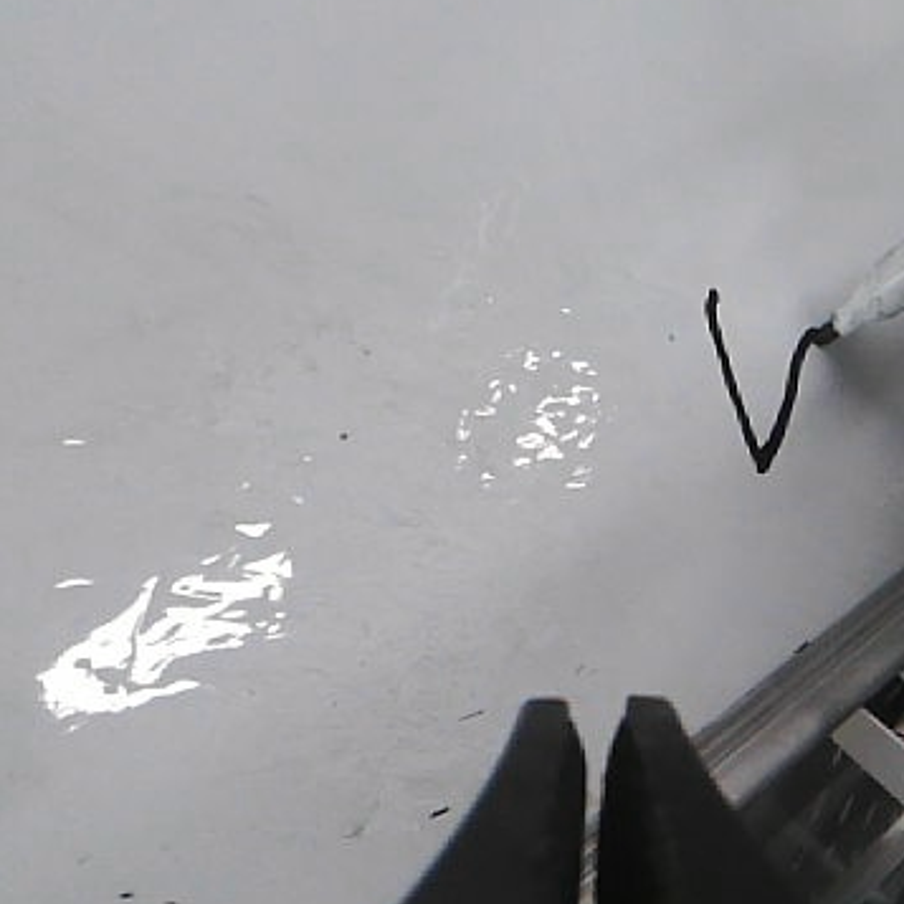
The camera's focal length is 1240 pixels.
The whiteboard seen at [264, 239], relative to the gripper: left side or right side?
left
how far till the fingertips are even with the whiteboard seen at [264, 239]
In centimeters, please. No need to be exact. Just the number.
13
